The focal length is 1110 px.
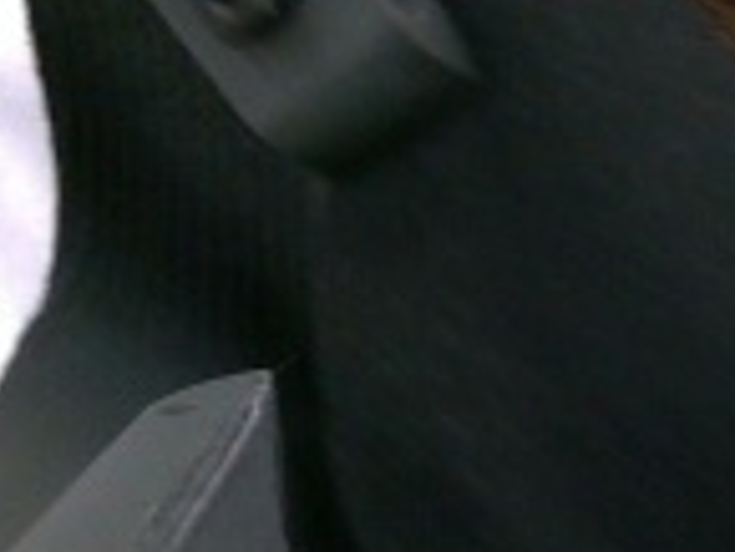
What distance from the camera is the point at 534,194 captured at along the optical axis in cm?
12.3

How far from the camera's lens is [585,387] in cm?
11.8

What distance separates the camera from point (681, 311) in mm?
119

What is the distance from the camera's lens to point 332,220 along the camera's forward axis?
0.121 meters

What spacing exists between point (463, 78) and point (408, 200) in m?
0.020

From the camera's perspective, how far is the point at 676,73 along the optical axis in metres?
0.122

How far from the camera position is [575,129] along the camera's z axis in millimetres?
122

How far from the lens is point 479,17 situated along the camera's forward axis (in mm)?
110

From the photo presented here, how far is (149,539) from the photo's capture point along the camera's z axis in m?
0.070

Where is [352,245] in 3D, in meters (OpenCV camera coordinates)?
(-0.001, -0.003, 0.120)

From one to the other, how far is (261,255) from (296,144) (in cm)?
6.5

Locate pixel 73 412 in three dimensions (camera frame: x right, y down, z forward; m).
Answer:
(-0.036, 0.018, 0.146)

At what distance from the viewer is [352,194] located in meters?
0.120

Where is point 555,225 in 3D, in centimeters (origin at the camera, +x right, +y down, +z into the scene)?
(2.1, -0.6, 12.2)
